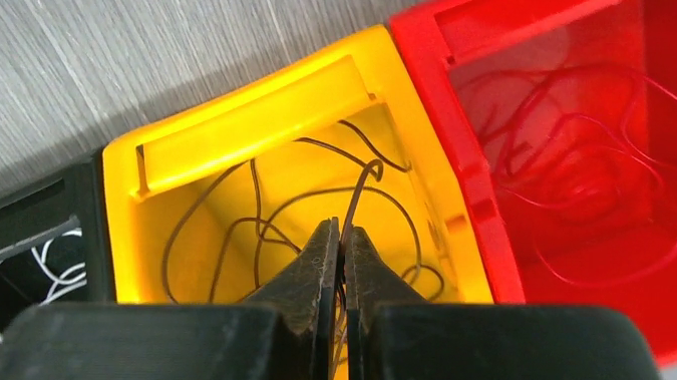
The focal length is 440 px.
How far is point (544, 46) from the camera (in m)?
0.195
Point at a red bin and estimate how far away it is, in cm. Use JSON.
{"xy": [587, 62], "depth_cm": 20.0}
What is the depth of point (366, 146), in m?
0.208
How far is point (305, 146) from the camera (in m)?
0.207
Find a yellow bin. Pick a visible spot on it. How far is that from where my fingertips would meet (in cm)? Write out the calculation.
Where the fingertips would meet: at (340, 231), depth ≈ 14.9 cm
Yellow bin: at (342, 97), depth ≈ 15.3 cm
Ahead = object depth − fingertip depth = 15.3 − 14.9 = 0.4 cm
Right of the fingertips ≈ 0.1 cm
Down from the fingertips ≈ -4.7 cm
Straight-line distance = √(ahead² + right² + down²) = √(0.4² + 0.1² + (-4.7)²) = 4.7 cm
